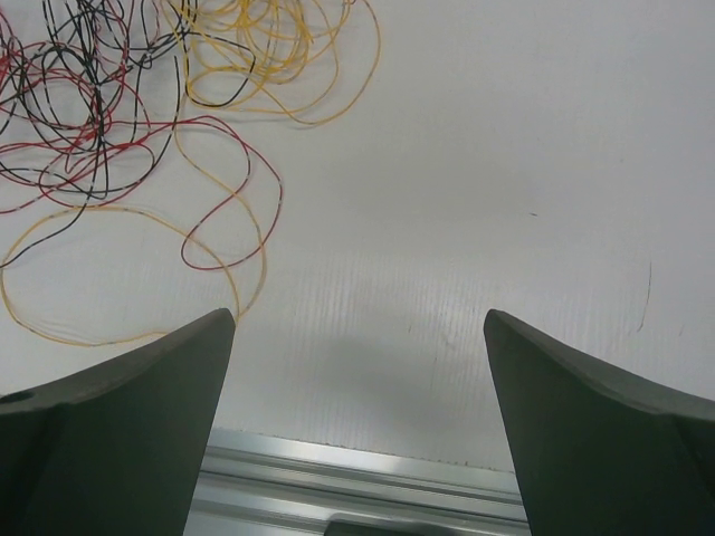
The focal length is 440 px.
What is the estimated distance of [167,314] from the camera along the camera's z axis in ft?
1.058

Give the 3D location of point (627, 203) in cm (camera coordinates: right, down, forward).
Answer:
(20.2, -4.5, 32.3)

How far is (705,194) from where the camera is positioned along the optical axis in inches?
12.55

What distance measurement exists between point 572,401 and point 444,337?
0.753ft

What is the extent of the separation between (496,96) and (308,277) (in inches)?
7.85

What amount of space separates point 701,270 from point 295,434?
1.048 feet

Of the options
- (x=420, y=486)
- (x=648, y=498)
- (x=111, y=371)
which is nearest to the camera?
(x=648, y=498)

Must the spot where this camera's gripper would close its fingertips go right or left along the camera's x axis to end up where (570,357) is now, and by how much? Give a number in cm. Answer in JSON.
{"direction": "right", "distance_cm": 5.0}

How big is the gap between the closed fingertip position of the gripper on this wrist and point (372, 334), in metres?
0.172

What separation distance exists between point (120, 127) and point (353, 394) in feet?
0.903

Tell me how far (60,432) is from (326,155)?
0.951ft

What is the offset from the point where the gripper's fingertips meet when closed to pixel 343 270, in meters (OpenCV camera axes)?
(-0.009, -0.013, 0.173)

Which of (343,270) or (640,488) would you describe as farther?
(343,270)

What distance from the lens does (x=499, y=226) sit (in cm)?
31.8

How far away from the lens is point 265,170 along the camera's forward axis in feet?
1.101

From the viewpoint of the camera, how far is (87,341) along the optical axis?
319 millimetres

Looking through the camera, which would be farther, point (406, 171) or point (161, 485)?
point (406, 171)

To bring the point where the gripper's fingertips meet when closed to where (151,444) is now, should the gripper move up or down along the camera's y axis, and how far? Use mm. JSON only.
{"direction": "down", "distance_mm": 23}

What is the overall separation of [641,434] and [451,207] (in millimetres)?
265

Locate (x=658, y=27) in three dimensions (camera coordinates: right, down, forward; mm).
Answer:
(236, -184, 338)

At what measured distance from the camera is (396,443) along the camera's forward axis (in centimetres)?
31.0

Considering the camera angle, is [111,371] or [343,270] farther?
[343,270]

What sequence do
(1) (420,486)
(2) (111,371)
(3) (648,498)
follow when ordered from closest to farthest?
1. (3) (648,498)
2. (2) (111,371)
3. (1) (420,486)

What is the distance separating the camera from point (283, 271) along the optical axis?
12.81 inches

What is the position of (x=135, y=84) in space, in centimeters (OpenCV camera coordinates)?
(-17.8, -14.4, 34.7)

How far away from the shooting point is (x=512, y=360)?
124 mm

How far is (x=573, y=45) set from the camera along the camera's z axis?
340 mm
